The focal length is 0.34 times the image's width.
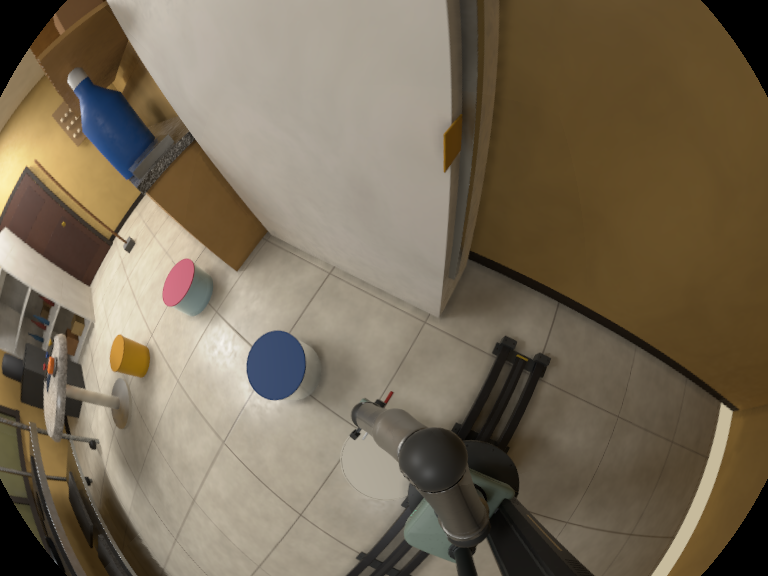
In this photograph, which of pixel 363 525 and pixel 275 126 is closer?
pixel 275 126

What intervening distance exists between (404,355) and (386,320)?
0.197 m

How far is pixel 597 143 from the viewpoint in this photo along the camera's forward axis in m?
0.445

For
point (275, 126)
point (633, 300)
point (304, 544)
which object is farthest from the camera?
point (304, 544)

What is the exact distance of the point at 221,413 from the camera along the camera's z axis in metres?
1.178

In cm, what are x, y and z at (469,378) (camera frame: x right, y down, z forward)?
(39.0, 41.2, 108.4)

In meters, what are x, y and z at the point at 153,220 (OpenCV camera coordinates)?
(-2.910, -0.852, 2.262)

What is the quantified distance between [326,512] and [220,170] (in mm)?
1816

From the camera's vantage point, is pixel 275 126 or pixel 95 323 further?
pixel 95 323

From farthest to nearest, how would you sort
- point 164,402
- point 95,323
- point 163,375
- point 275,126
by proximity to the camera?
1. point 95,323
2. point 163,375
3. point 164,402
4. point 275,126

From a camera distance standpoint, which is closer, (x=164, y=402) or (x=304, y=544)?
(x=304, y=544)

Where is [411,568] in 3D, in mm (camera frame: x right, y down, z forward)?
(127, 1299, 679)

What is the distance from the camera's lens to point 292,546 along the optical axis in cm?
80.5

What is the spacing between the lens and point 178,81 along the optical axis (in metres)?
0.498

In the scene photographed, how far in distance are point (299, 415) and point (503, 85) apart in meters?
1.524

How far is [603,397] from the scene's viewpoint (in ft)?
2.915

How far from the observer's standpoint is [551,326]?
3.618 feet

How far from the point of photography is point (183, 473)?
1.019 m

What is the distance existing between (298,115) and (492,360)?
3.907 ft

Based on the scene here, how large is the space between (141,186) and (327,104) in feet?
3.543

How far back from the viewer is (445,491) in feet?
0.905

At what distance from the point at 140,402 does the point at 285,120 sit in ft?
7.587

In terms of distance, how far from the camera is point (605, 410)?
85.8 cm
